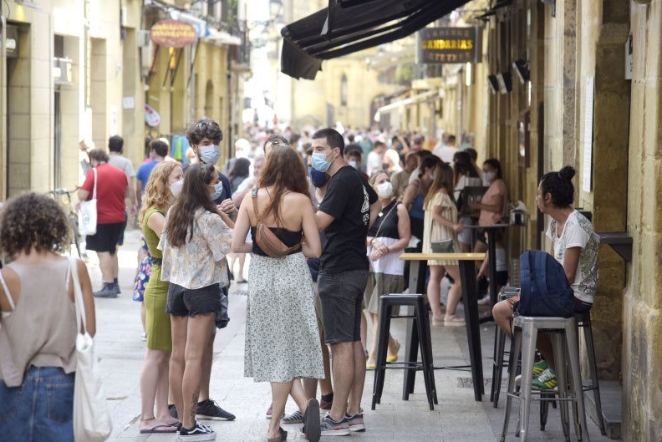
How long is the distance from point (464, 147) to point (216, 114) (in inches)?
966

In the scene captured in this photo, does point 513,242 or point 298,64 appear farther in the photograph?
point 513,242

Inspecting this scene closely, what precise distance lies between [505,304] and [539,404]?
4.51 ft

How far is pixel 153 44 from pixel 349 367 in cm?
3775

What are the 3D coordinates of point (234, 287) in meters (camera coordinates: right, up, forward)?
(-1.22, -0.84, 31.33)

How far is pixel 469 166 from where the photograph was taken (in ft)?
100

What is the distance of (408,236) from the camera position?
790 inches

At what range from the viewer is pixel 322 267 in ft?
52.2

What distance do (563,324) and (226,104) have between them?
62218 mm

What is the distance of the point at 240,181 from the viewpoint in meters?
30.0

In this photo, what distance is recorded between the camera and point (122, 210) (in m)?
29.1

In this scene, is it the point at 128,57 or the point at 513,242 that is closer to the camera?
the point at 513,242

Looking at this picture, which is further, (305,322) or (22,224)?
(305,322)

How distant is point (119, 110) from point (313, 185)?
29.4 m

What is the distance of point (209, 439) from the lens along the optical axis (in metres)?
15.5

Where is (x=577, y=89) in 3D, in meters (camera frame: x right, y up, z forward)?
(1.98, 1.05, 19.95)

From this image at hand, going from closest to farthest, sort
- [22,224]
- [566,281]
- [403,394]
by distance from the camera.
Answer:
[22,224]
[566,281]
[403,394]

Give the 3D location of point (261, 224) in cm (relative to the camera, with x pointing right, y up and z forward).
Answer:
(-42, -2, 1492)

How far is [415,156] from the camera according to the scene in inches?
1348

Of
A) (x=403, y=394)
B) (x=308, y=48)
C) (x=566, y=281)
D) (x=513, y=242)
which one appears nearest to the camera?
(x=566, y=281)

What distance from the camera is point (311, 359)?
1509 centimetres

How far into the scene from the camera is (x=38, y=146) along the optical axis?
3509 centimetres

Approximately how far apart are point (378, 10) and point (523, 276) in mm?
8807
